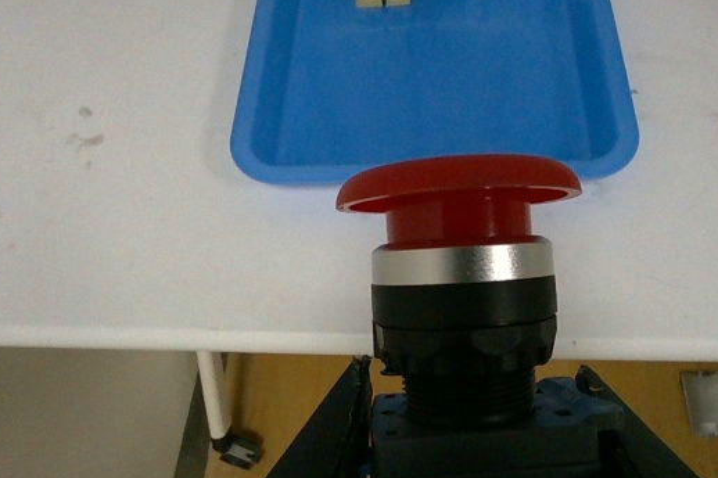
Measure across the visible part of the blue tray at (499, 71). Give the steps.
Actual size ≈ 25.8 cm
Opposite edges: (250, 45), (618, 45)
Size in pixels = 618 - 250 = 368 px
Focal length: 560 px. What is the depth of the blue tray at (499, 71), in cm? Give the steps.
Depth = focal length × actual size / size in pixels = 560 × 25.8 / 368 = 39.3 cm
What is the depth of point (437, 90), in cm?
40.8
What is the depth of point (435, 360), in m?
0.080
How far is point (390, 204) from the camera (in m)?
0.085
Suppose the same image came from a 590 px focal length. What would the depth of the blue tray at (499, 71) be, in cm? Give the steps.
Depth = focal length × actual size / size in pixels = 590 × 25.8 / 368 = 41.4 cm
